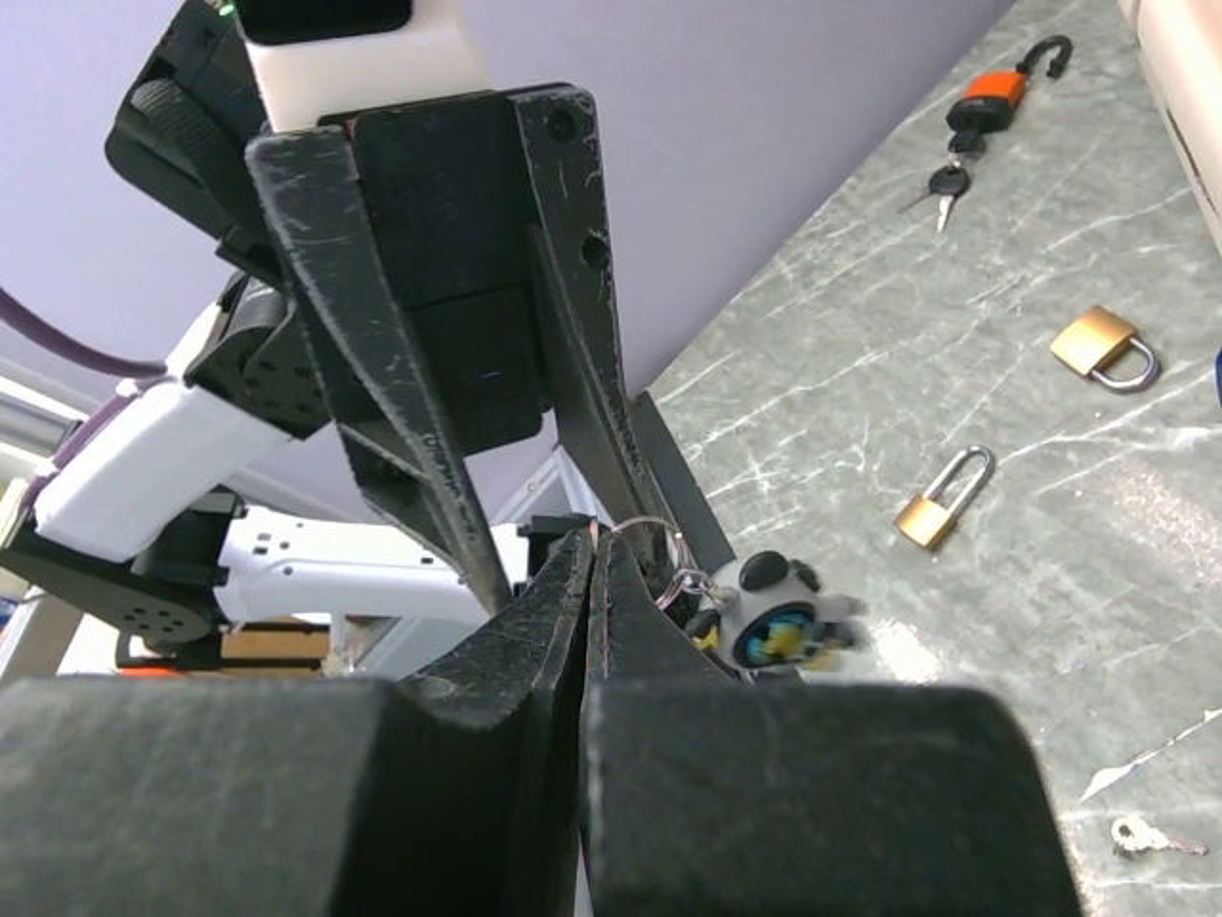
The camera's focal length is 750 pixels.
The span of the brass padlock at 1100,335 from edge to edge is 4 cm.
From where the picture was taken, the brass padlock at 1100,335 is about 44 cm away.
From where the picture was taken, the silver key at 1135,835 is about 34 cm away.
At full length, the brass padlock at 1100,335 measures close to 6 cm.
